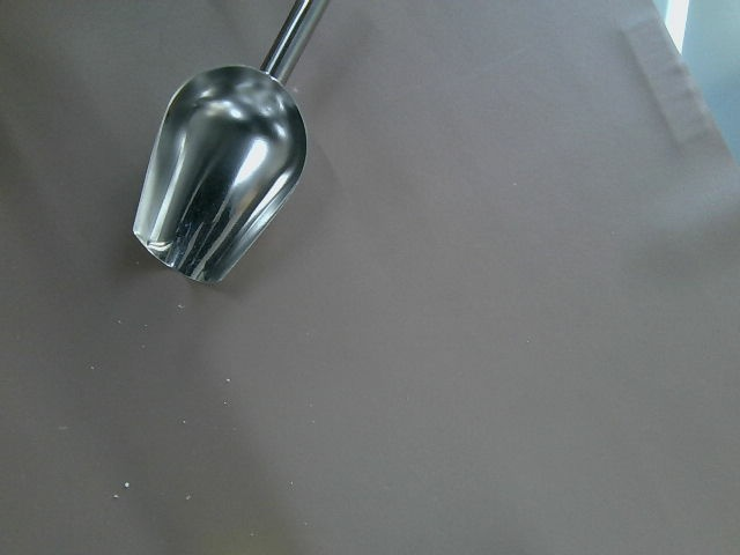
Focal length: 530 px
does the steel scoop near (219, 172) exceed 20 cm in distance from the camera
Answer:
Yep.
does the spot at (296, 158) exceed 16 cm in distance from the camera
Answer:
Yep.
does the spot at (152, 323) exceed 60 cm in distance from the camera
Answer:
Nope.
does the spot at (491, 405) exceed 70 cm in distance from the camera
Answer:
Nope.
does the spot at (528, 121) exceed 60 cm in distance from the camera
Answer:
Nope.
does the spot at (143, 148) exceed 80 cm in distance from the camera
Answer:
Nope.
